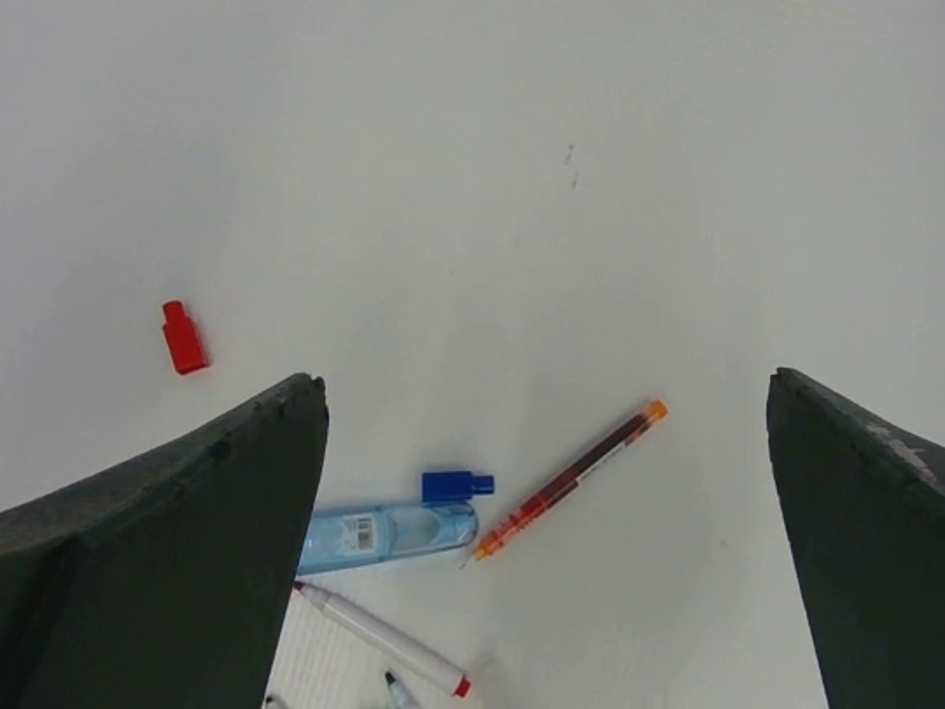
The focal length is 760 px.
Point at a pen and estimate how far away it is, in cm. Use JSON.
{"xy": [653, 412], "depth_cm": 37.4}
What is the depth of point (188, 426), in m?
0.34
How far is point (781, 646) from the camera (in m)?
0.35
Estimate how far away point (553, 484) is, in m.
0.35
